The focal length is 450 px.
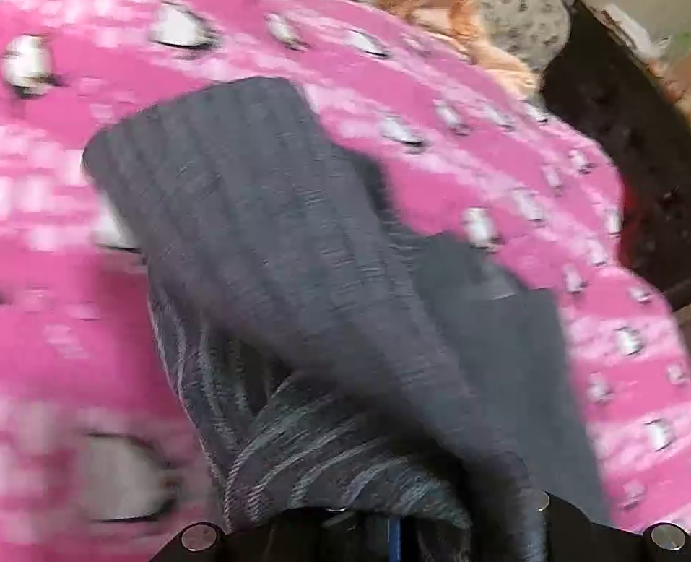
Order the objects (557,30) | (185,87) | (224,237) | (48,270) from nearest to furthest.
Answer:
(224,237)
(48,270)
(185,87)
(557,30)

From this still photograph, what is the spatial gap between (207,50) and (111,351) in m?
0.202

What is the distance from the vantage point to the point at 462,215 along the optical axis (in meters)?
0.363

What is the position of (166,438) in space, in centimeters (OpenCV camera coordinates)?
(-7.9, 6.4, 17.1)

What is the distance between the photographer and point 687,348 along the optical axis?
0.664 meters

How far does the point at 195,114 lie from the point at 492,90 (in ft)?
1.818

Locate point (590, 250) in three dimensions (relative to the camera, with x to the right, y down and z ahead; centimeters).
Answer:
(33.2, -4.7, 54.1)

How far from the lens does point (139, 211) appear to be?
93mm

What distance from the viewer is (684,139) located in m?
0.787

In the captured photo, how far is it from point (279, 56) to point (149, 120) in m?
0.252

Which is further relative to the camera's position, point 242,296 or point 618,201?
point 618,201

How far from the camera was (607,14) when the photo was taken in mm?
1087

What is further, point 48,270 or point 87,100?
point 87,100

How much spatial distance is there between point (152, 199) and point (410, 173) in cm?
27.2

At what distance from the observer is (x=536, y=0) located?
86.1cm

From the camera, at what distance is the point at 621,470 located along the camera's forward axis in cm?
39.1

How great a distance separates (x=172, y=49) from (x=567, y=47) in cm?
130.0

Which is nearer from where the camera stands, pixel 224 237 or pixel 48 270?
pixel 224 237

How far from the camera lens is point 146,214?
9.2cm

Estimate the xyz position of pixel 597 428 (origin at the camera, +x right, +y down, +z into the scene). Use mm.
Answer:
(271, 162, 409)

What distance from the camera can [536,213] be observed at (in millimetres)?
460

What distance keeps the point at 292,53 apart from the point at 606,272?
0.510 metres

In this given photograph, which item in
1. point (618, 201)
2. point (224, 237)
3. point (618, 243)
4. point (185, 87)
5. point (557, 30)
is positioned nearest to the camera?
point (224, 237)
